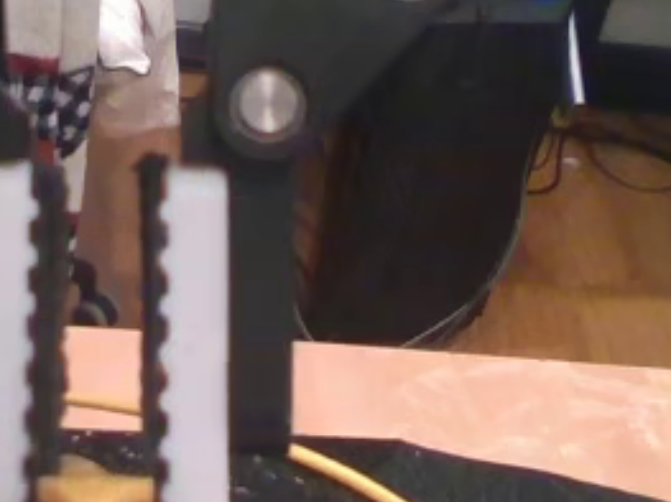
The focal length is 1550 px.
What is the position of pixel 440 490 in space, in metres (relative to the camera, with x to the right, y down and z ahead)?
(0.038, 0.088, 0.582)

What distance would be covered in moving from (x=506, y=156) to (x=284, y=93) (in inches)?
66.38

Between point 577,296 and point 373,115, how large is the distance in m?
0.517

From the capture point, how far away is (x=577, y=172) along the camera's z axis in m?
2.385

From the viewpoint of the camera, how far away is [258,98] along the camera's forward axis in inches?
5.64

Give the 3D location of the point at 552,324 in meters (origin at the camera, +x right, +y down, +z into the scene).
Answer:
(0.278, 0.096, 2.061)

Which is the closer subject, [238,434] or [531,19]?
[238,434]

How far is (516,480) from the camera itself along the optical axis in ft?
1.956

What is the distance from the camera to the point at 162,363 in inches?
5.55

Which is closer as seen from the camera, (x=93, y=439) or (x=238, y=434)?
(x=238, y=434)

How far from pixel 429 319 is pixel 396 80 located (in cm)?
38.0

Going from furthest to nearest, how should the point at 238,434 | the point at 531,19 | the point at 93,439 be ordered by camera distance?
the point at 531,19
the point at 93,439
the point at 238,434

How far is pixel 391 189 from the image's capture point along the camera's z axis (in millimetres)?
1801

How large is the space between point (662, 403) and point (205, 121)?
0.662 meters

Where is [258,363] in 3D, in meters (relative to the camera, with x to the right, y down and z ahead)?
(-0.007, 0.010, 0.145)

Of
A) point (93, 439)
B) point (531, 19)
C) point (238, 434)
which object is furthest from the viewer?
point (531, 19)

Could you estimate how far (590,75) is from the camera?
8.266ft

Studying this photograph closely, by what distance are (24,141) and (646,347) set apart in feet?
6.453

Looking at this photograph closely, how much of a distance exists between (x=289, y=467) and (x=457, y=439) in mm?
172

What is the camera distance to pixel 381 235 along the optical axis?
1.846m

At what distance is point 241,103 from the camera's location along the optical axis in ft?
0.469

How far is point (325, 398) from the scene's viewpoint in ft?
2.410
